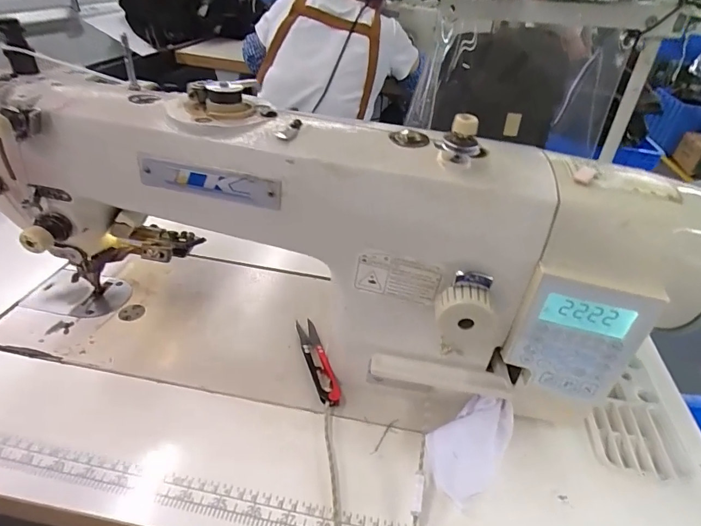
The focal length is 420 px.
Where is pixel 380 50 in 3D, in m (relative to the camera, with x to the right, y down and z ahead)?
(0.083, -0.574, 1.130)

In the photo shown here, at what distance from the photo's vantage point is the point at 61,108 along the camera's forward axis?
305mm

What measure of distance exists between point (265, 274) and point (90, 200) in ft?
0.696

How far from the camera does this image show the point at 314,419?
0.362 metres

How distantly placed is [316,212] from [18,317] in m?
0.339

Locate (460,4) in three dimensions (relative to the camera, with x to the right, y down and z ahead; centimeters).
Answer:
(12.1, -28.4, 45.5)

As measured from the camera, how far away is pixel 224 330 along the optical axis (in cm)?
44.3

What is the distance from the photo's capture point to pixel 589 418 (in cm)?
35.6

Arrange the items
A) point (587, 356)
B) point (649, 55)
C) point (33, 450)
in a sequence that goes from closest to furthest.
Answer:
1. point (587, 356)
2. point (33, 450)
3. point (649, 55)

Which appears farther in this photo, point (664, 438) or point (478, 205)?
point (664, 438)

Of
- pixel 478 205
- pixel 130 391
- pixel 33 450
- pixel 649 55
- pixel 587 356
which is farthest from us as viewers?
pixel 649 55

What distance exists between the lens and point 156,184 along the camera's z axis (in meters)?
0.308

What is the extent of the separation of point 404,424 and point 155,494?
19.6 centimetres

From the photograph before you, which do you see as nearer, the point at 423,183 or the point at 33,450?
the point at 423,183

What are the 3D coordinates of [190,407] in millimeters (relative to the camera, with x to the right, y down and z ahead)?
(-138, 125, 369)

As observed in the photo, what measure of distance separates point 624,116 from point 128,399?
0.622 m

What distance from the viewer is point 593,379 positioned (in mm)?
303

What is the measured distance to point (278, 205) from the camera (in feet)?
0.968

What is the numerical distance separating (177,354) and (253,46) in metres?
1.005

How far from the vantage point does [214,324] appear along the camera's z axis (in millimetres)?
449

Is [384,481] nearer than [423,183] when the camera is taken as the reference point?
No

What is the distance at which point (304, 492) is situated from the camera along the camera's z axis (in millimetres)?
313

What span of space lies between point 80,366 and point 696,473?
0.538 metres
